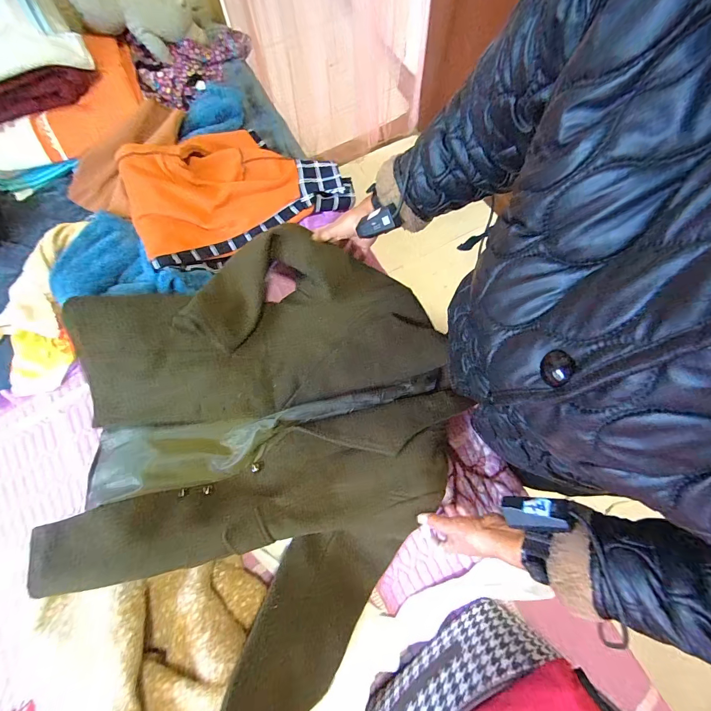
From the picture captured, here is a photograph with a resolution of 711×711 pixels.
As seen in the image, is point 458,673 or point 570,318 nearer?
point 570,318

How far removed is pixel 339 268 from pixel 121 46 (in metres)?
0.999

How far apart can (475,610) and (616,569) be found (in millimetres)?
328

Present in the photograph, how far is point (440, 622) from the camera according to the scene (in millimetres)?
591

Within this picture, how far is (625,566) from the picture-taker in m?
0.331

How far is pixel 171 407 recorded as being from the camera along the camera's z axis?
2.102ft

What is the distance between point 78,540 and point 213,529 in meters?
0.206

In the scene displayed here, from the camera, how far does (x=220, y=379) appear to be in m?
0.664

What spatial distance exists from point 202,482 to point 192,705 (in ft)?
0.970

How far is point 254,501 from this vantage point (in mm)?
570

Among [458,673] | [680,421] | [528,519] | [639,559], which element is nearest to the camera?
[680,421]

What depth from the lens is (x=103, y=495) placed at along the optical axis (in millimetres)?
588

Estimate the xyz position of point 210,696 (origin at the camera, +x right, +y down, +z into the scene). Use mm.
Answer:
(-194, 457, 451)

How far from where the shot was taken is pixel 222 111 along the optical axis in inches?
34.02

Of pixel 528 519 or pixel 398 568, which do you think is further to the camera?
pixel 398 568

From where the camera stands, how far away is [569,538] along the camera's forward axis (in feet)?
1.226

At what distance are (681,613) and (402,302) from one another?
1.799 feet

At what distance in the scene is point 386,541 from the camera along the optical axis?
1.987 feet

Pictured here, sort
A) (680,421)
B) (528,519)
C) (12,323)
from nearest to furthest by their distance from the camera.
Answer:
(680,421)
(528,519)
(12,323)

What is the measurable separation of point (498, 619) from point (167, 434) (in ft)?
2.116

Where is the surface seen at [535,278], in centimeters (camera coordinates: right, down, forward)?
(10.3, -4.4, 19.3)

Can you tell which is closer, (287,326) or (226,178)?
(287,326)

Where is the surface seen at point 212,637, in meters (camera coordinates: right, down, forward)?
(-0.209, 0.414, 0.494)
